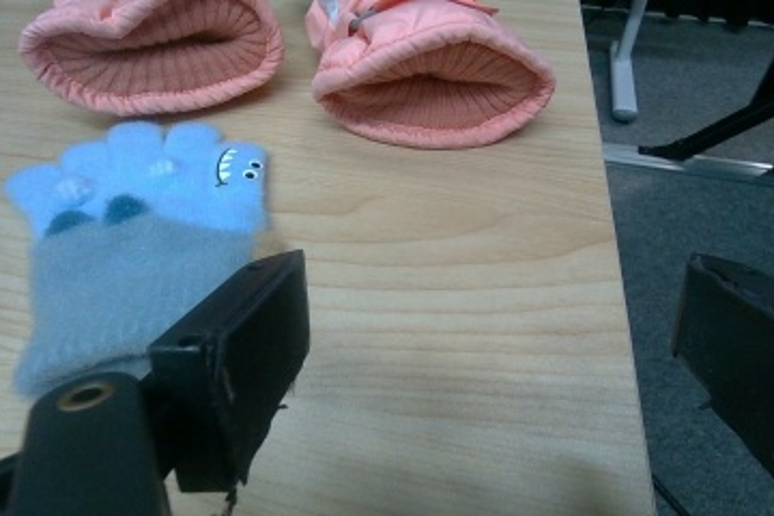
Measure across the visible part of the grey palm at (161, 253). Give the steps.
Real size: about 6.4 cm
Edge pixels: (30, 261), (249, 249)
Apparent size = sqrt((249 - 30)^2 + (261 - 249)^2) = 219 px
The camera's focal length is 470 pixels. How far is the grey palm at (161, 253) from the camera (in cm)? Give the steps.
Depth = focal length * real size / apparent size = 470 * 6.4 / 219 = 13.7 cm
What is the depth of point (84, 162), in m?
0.183
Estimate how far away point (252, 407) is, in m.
0.070
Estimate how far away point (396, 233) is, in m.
0.170
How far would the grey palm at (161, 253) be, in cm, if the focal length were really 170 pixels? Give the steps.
Depth = focal length * real size / apparent size = 170 * 6.4 / 219 = 5.0 cm
